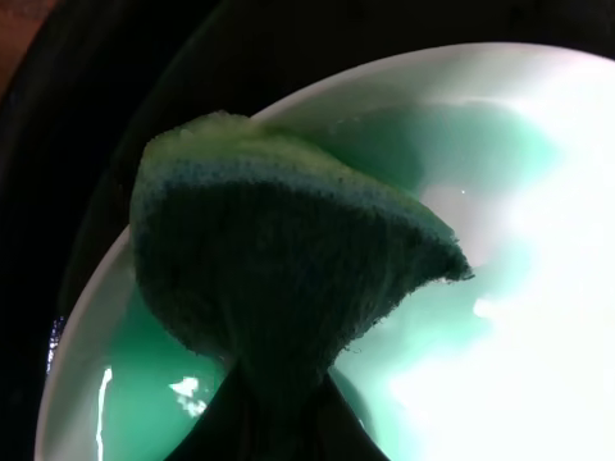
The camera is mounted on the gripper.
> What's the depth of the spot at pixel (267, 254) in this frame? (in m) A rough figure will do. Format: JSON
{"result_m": 0.08}
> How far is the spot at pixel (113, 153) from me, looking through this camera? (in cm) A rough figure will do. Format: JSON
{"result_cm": 8}
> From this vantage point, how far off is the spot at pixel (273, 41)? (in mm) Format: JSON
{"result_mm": 87}
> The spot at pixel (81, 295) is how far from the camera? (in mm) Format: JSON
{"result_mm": 87}
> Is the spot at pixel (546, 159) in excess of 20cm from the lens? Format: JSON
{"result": false}
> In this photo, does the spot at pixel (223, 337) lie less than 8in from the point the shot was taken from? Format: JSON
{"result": true}
